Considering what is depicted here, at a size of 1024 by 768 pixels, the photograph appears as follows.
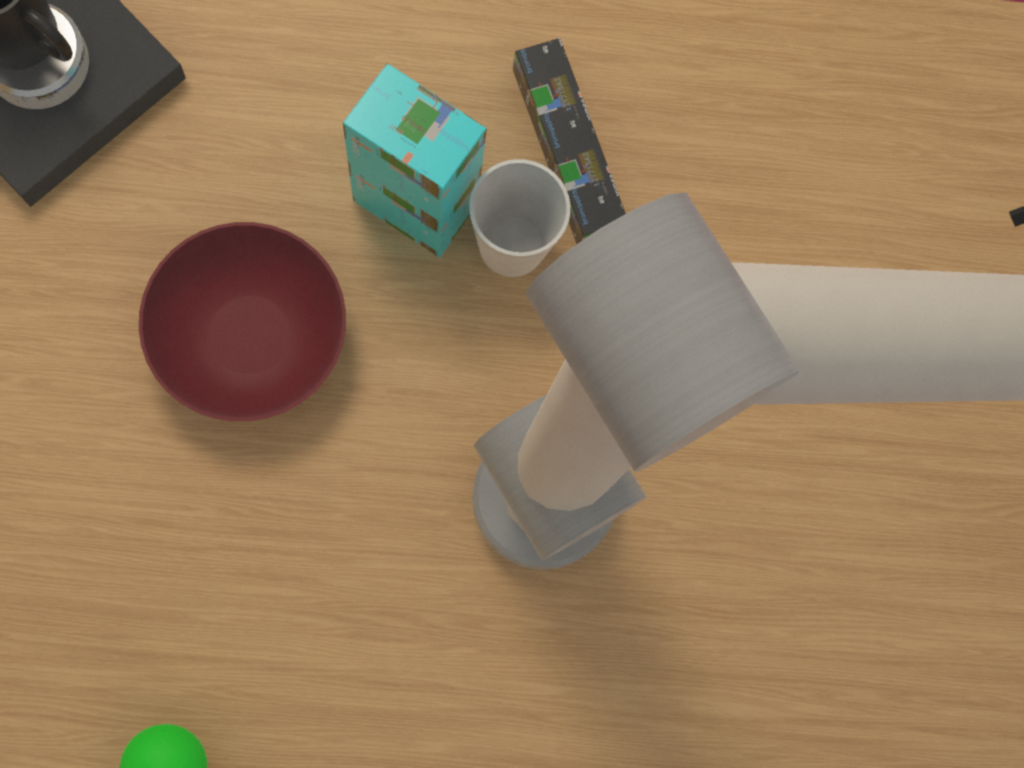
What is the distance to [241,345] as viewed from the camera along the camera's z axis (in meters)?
1.264

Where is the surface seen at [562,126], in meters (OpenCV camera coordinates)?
(0.043, -0.220, 1.282)

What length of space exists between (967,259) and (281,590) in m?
0.659

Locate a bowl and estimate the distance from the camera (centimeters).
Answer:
[242, 321], 126.8 centimeters

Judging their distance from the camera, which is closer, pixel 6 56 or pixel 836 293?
pixel 836 293

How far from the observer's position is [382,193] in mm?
1224

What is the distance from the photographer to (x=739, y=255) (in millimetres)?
1311

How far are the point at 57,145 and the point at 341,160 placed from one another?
238 millimetres

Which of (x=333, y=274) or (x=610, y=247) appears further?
(x=333, y=274)

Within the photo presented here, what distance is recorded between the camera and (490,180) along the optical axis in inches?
47.88

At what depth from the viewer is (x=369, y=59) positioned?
1327mm

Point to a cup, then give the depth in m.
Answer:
[518,215], 1.299 m

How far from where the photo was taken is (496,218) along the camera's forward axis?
1296 millimetres

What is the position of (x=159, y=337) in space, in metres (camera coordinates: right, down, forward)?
(-0.290, -0.038, 1.235)

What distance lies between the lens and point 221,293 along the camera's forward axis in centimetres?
127.0

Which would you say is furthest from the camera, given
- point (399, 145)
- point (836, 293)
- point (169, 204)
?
point (169, 204)

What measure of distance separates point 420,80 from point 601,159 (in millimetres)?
181

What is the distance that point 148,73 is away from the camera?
4.195 ft

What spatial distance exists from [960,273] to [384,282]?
0.609 metres
